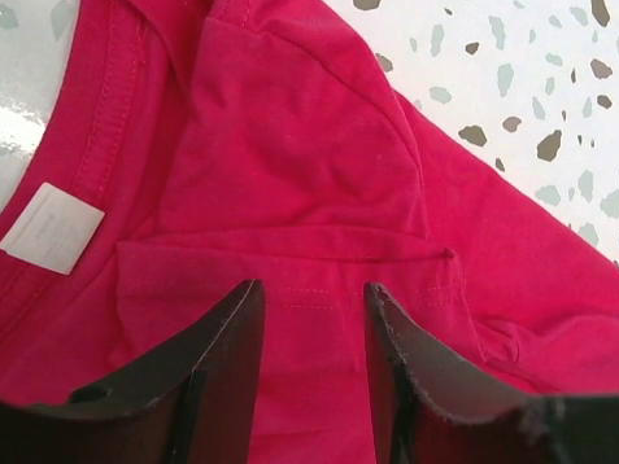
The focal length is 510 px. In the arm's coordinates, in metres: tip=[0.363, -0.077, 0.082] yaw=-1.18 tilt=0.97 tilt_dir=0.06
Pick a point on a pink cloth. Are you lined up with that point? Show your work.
Pink cloth: at (244, 144)
Spot straight below the gripper: (254, 278)
Gap right in the picture: about -0.004 m
Gap up in the picture: about 0.054 m
Picture right, in the arm's axes = (cos(yaw), sin(yaw)) = (cos(-1.18), sin(-1.18)) = (0.381, -0.925)
Picture up, in the arm's axes = (-sin(yaw), cos(yaw)) = (0.925, 0.381)
Move = gap right * picture right + gap up * picture up = -0.004 * (0.381, -0.925) + 0.054 * (0.925, 0.381) = (0.048, 0.024) m
New position = tip + move = (0.363, -0.077) + (0.048, 0.024) = (0.411, -0.053) m
Length of the move = sqrt(0.048^2 + 0.024^2) = 0.054 m
Lined up (within 0.02 m)? 0.054 >= 0.02, so no
